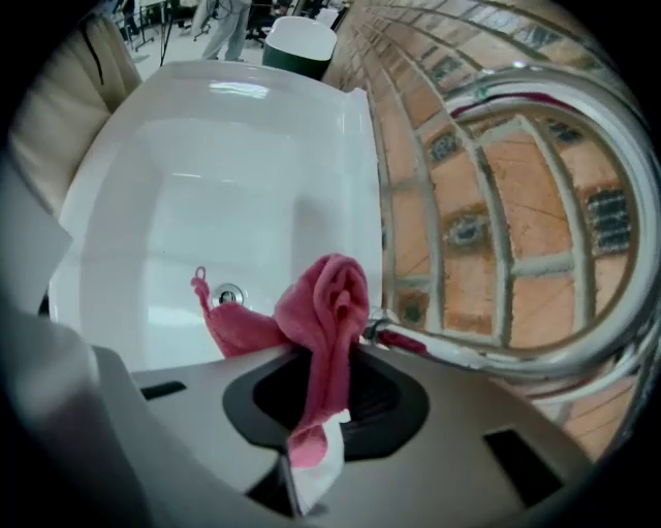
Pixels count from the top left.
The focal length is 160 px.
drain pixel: (229,296)
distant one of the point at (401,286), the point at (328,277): The point at (401,286)
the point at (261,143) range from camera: 215mm
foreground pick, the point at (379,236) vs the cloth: The cloth
